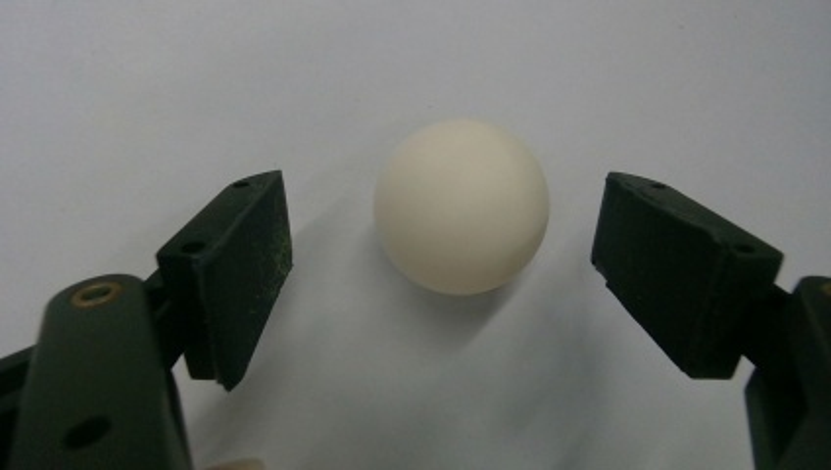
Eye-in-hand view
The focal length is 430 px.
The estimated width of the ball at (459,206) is 0.037 meters.
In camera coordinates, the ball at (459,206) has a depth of 0.082 meters.
